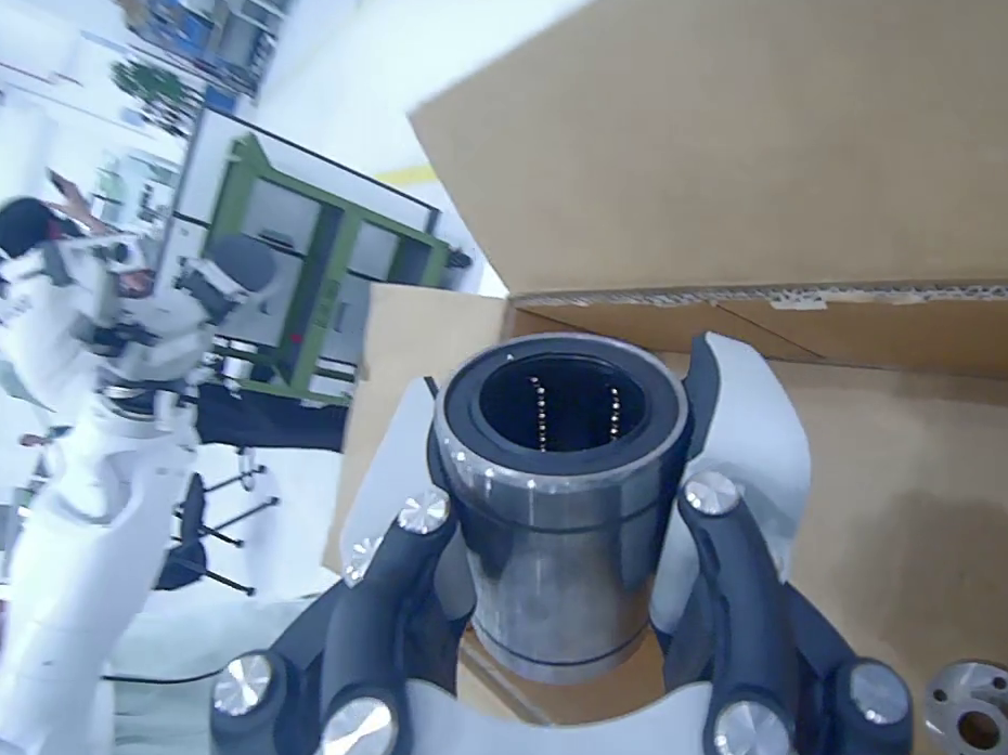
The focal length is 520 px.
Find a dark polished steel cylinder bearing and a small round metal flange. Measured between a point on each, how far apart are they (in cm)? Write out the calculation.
Dark polished steel cylinder bearing: pixel (553, 526), depth ≈ 9.2 cm
Small round metal flange: pixel (983, 721), depth ≈ 24.5 cm
Difference across the image ≈ 26.2 cm
Depth difference = 24.5 - 9.2 = 15.3 cm
Total distance = sqrt(difference across the image^2 + depth difference^2) = sqrt(26.2^2 + 15.3^2) = 30.3 cm
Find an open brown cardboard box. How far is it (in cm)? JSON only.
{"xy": [879, 155], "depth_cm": 14.5}
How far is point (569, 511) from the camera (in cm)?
9.0
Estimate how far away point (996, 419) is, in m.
0.265
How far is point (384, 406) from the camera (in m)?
0.376
